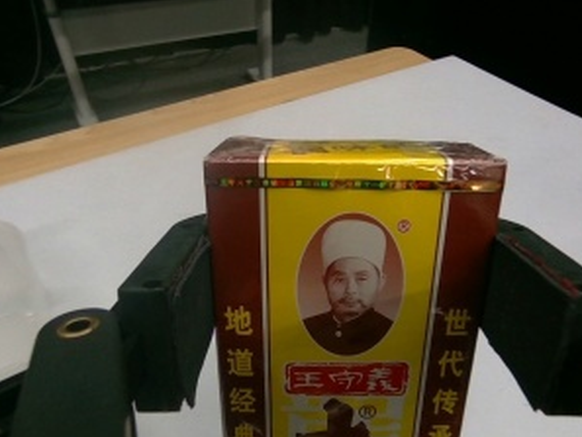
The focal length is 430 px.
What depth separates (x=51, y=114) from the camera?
5.156ft

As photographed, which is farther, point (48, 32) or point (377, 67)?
point (48, 32)

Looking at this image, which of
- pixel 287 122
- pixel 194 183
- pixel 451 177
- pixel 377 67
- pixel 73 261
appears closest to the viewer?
pixel 451 177

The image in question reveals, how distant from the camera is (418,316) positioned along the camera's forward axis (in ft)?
0.28

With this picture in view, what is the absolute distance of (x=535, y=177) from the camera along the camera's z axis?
383mm

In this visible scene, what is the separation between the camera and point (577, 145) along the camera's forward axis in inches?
16.67

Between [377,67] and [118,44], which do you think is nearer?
[377,67]

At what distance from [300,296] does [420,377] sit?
3.2cm

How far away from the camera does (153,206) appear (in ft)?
1.11

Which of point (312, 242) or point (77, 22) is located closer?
point (312, 242)

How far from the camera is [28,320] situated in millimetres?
196

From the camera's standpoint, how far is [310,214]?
81 mm

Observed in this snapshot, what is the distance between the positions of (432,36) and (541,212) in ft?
3.28

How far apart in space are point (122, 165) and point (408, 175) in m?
0.34

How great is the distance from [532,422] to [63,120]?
1.70 m

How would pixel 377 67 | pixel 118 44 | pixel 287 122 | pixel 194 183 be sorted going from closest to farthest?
pixel 194 183
pixel 287 122
pixel 377 67
pixel 118 44

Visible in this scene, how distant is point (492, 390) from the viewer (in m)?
0.24

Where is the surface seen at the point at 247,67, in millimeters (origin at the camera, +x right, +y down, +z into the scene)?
(-193, -679, 1920)

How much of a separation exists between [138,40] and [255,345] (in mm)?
1618

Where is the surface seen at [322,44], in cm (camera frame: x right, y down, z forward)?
(16.3, -90.3, 219.6)

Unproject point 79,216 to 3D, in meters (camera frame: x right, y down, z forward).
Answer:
(-0.162, -0.002, 0.330)

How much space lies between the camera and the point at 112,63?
178.5cm

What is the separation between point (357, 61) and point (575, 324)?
1.838 ft
